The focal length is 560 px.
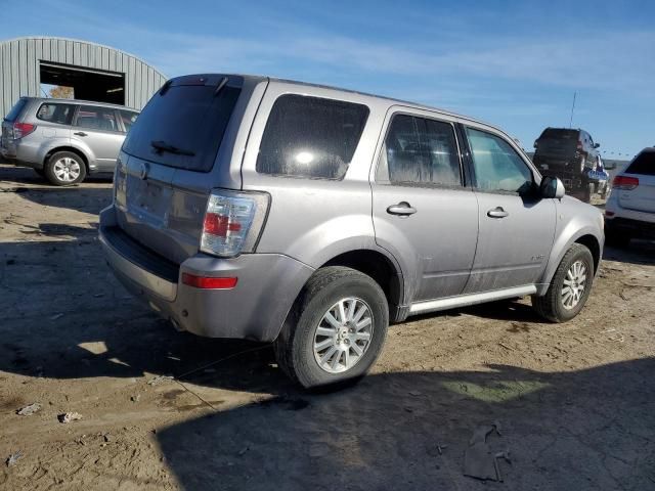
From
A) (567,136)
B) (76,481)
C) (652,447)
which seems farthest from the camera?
(567,136)

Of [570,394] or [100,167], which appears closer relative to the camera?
[570,394]

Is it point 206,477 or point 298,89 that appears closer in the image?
point 206,477

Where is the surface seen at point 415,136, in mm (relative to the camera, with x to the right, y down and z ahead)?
(616, -767, 3967)

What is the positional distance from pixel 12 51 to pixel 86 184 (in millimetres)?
9476

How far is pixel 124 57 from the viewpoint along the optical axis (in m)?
21.1

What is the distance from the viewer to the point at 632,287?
23.0 feet

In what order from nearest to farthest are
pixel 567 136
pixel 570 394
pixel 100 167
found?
pixel 570 394 < pixel 100 167 < pixel 567 136

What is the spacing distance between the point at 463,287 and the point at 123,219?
2547mm

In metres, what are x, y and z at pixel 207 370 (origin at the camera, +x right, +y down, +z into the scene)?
(-0.82, 0.85, 3.83)

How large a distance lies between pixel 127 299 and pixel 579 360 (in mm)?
3881

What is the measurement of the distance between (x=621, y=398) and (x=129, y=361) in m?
3.36

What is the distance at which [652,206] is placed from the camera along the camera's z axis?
28.6ft

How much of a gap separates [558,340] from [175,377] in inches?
127

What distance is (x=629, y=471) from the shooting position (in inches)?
116

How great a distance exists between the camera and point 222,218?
2982 millimetres

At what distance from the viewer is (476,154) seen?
441 centimetres

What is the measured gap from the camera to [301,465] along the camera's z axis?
2.81 meters

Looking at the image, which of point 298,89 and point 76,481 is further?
point 298,89

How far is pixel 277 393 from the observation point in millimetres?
3555

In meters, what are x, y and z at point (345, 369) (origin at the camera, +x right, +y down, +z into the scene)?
(0.12, 0.80, 3.62)

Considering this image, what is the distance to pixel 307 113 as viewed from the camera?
11.1 feet

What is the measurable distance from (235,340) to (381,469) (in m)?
1.88
